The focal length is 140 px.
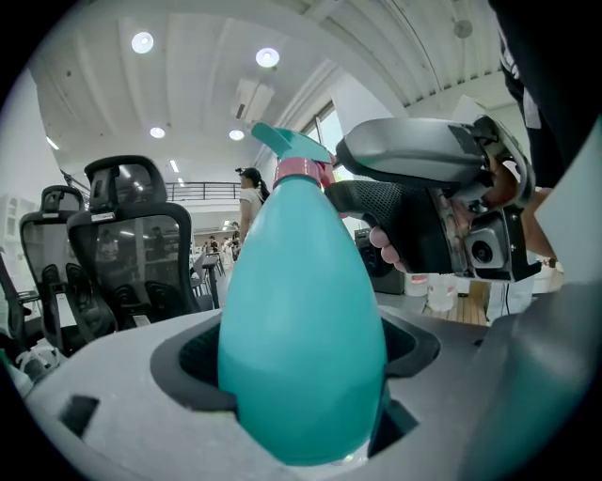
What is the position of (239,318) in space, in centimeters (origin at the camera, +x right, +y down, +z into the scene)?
(-3.1, 4.0, 6.4)

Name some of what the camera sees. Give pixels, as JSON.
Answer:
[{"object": "collar", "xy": [298, 170]}]

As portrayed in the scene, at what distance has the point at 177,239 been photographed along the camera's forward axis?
1.192ft

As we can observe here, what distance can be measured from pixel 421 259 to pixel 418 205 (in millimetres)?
48

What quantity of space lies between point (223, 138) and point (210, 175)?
142.5cm

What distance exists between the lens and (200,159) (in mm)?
3972

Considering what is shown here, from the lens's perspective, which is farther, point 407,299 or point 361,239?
point 361,239

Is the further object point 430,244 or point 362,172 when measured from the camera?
point 430,244

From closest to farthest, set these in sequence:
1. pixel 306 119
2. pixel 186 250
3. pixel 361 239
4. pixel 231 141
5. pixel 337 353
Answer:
pixel 337 353 → pixel 186 250 → pixel 361 239 → pixel 306 119 → pixel 231 141

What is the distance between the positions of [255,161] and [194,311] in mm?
5953

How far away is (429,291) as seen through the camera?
3.935 ft

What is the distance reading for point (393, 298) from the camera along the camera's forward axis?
1.509 m

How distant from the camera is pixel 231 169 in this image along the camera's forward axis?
4.728 meters

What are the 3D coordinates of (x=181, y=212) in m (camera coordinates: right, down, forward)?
(-0.364, -0.083, 0.352)

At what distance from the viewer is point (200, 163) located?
4037 millimetres

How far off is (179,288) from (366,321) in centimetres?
62.0

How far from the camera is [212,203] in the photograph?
4407mm

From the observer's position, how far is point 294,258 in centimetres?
6.9
